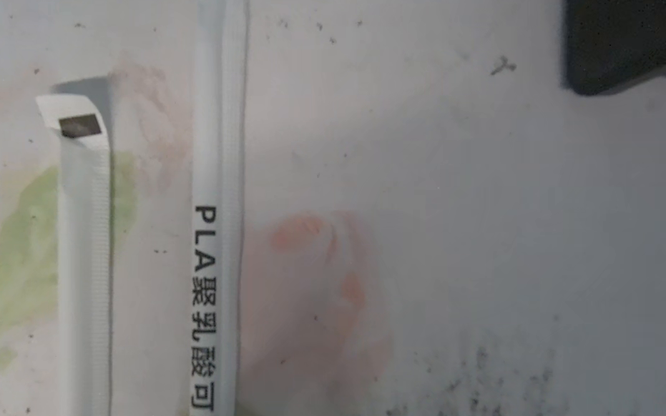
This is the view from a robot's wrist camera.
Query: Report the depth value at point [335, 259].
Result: about 122 mm
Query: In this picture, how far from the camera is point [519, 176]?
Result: about 133 mm
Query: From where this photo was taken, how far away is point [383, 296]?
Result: about 123 mm
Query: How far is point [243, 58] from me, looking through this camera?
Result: about 126 mm
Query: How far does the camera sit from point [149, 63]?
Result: about 122 mm
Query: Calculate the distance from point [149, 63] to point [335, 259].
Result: about 67 mm
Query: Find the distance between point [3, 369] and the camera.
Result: about 104 mm
